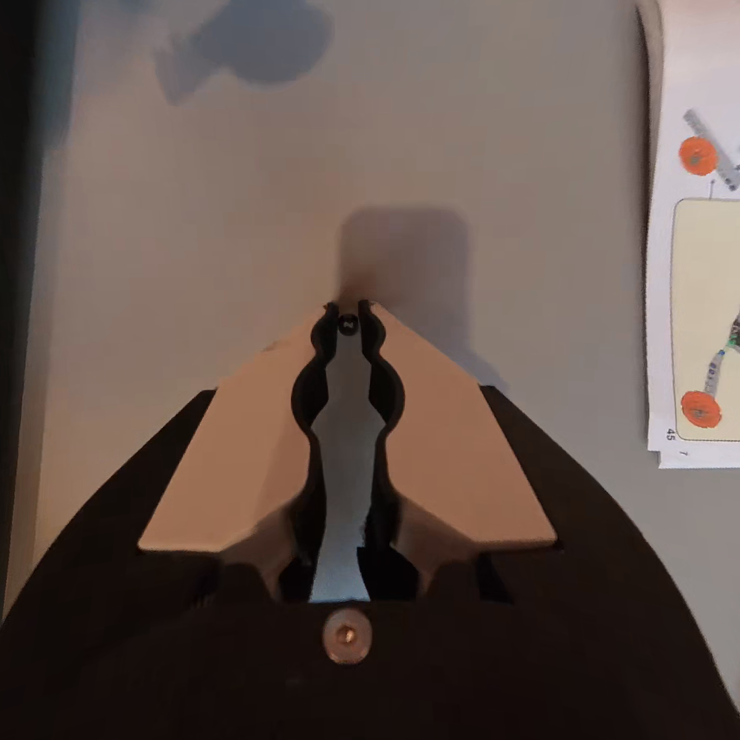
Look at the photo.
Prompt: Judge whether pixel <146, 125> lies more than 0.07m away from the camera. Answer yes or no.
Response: yes

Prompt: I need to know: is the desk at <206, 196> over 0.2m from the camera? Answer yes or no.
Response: no

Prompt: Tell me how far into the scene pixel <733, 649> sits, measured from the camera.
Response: 0.164m

